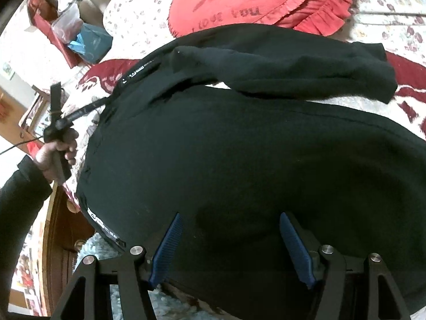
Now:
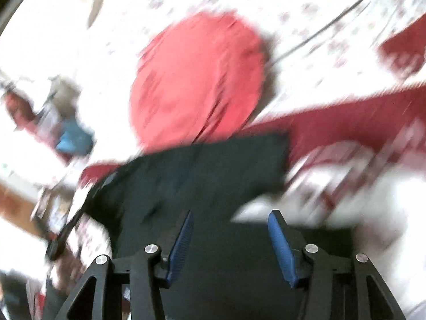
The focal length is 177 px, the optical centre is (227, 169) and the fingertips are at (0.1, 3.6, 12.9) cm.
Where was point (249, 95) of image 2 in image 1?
[336, 17]
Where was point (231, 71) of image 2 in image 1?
out of view
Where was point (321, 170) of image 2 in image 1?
[418, 103]
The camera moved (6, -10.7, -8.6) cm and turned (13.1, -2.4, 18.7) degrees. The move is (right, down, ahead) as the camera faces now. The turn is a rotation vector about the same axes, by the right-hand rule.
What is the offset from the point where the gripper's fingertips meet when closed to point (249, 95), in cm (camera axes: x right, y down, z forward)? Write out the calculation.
Match in image 1: (336, 17)
Lens distortion: too large to triangulate
Depth ≈ 29.9 cm
Right of the camera ≈ 3.9 cm
Down from the camera ≈ -13.3 cm
Offset = (right, down, depth) − fingertips = (3.9, -13.3, 29.9) − (0.1, 3.6, 12.9) = (3.8, -16.9, 17.0) cm
Is that point where the fingertips would close? no
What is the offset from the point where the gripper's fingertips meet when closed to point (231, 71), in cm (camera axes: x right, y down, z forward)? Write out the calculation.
Match in image 1: out of view, so can't triangulate
Depth ≈ 27.8 cm
Right of the camera ≈ 0.6 cm
Down from the camera ≈ -17.3 cm
Offset = (right, down, depth) − fingertips = (0.6, -17.3, 27.8) − (0.1, 3.6, 12.9) = (0.5, -20.9, 14.9) cm
Is that point where the fingertips would close? no
